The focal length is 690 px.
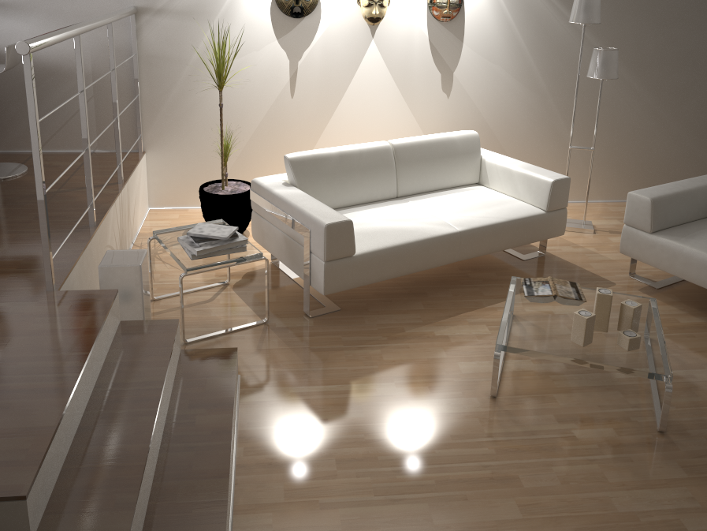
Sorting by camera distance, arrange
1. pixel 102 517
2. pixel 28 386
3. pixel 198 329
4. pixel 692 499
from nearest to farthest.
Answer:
pixel 102 517 < pixel 28 386 < pixel 692 499 < pixel 198 329

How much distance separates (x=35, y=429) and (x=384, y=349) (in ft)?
5.72

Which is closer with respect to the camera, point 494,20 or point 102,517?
point 102,517

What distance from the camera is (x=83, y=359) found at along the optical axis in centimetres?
248

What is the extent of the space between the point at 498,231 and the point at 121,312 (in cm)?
214

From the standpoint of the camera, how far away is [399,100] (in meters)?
5.10

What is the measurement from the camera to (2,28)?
179 inches

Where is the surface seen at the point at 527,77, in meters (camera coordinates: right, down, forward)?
(1.33, -1.43, 5.15)

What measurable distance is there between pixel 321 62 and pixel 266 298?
2.10 m

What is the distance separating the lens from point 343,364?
334 cm

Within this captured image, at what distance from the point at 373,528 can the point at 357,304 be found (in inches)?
62.6

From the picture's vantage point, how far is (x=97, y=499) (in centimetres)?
210

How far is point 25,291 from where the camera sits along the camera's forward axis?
9.61 ft

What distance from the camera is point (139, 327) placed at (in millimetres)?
2989

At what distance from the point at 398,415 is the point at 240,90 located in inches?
113

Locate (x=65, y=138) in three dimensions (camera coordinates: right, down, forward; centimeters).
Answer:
(-210, -92, 490)

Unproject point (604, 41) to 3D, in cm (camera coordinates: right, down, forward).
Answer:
(191, -170, 511)

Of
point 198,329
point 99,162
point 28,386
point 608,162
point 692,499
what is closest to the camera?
point 28,386

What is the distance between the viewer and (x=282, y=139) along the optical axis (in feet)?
16.8

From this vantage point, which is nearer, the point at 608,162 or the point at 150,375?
the point at 150,375

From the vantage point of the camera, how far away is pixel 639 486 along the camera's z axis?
2679 mm

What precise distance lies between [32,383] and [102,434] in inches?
11.1

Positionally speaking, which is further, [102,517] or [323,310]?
[323,310]
